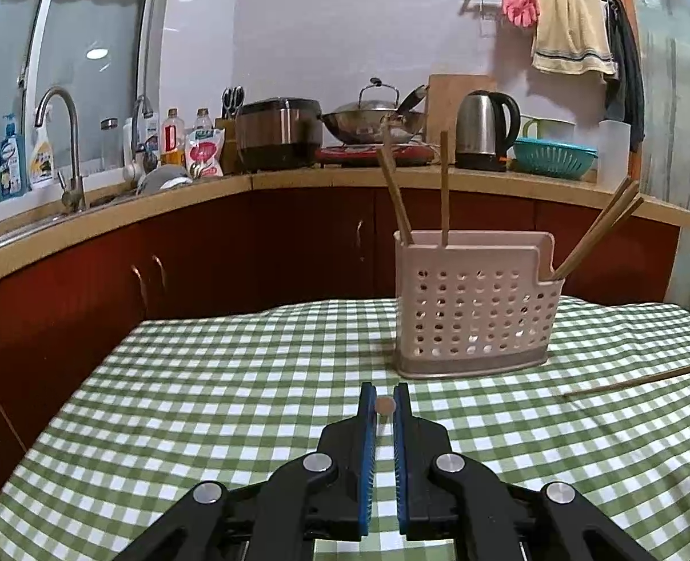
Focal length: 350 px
Comparing point <491, 126> with the table at <214, 396>, the object at greater depth is point <491, 126>.
The counter at <328, 180> has a depth from the camera of 823 millimeters.
The z-distance from the camera to point <130, 489> is 215 millimeters.
In this image, the depth of the utensil holder at <477, 303> is roughly 326 millimeters.
Point <163, 205> lies at roughly 649 millimeters from the camera.
Between the utensil holder at <477, 303> and the counter at <328, 180>, the distance is 586 millimeters.
